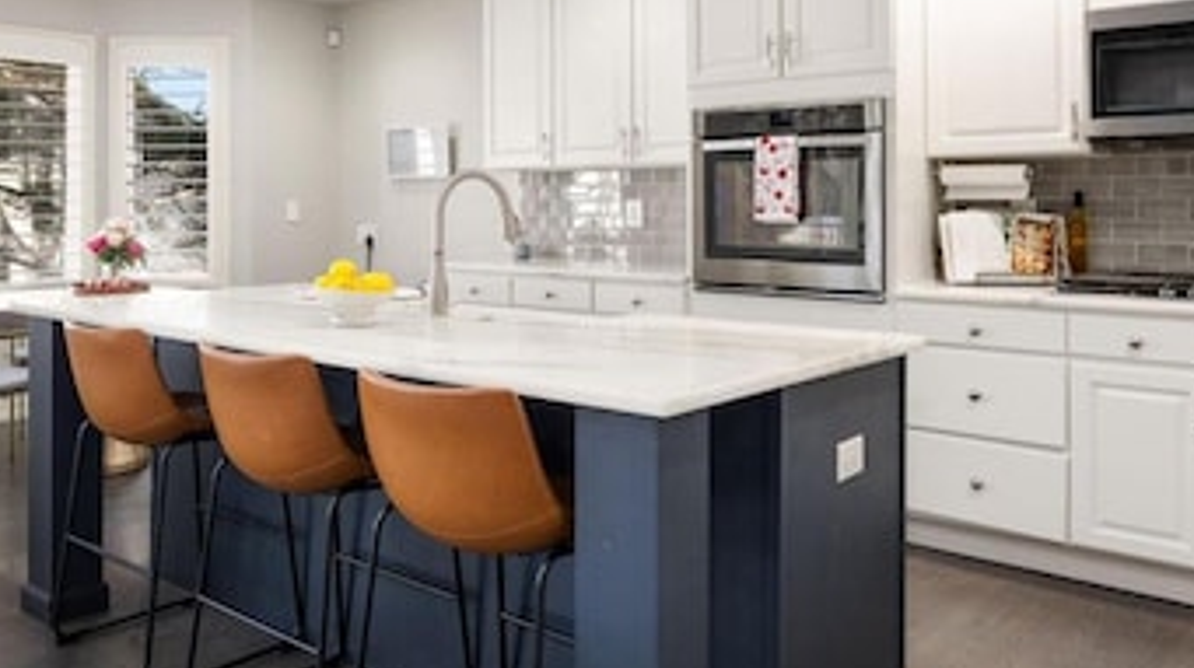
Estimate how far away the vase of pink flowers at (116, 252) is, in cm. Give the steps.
Opposite edges: (111, 221), (111, 293)
Physical size ≈ 23.4 cm
Apparent size = 293 − 221 = 72 px
Focal length ≈ 1120 px
Depth = focal length × physical size ÷ apparent size = 1120 × 23.4 ÷ 72 = 364.0 cm
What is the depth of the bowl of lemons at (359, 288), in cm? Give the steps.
Opposite edges: (314, 287), (396, 287)
Physical size ≈ 20.9 cm
Apparent size = 396 − 314 = 82 px
Depth = focal length × physical size ÷ apparent size = 1120 × 20.9 ÷ 82 = 285.5 cm
